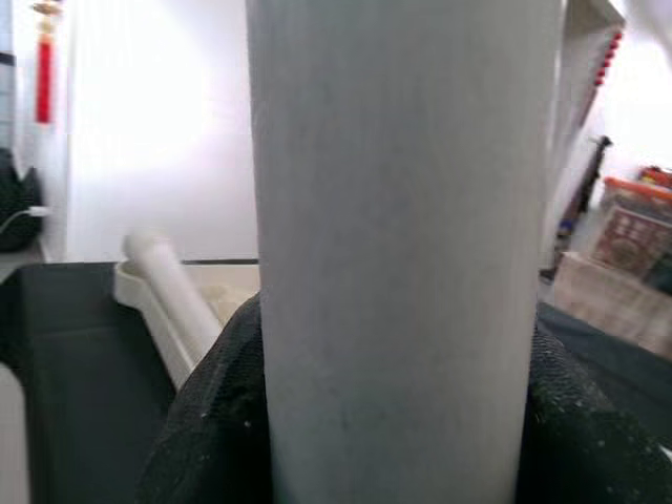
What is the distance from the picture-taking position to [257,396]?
0.202 feet

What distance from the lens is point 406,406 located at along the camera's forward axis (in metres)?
0.053

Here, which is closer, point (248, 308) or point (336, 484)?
point (336, 484)

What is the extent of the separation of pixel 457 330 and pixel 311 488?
2.9 cm

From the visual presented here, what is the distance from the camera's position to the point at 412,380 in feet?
0.171

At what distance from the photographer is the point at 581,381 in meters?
0.062

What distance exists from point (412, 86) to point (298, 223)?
2.2 cm

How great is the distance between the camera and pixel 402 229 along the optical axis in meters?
0.052

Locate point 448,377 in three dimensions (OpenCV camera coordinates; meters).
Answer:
(0.014, 0.016, 0.053)

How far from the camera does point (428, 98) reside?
4.7 cm

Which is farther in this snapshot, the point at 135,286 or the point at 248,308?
the point at 135,286

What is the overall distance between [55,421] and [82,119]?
912 millimetres

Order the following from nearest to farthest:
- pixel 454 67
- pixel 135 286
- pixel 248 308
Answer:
1. pixel 454 67
2. pixel 248 308
3. pixel 135 286

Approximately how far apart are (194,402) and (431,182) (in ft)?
0.148

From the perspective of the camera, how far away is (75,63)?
3.095ft

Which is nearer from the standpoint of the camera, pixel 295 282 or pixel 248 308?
pixel 295 282

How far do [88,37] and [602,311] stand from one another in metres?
1.326

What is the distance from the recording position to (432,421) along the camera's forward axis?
53 millimetres

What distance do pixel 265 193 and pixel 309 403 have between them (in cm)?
2.9

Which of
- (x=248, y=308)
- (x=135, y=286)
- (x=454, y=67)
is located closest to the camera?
(x=454, y=67)

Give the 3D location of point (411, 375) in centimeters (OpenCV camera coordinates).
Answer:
(0.9, 1.6, 5.2)

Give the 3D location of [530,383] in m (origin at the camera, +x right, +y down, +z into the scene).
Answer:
(0.029, 0.020, 0.062)

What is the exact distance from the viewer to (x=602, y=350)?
0.814 metres
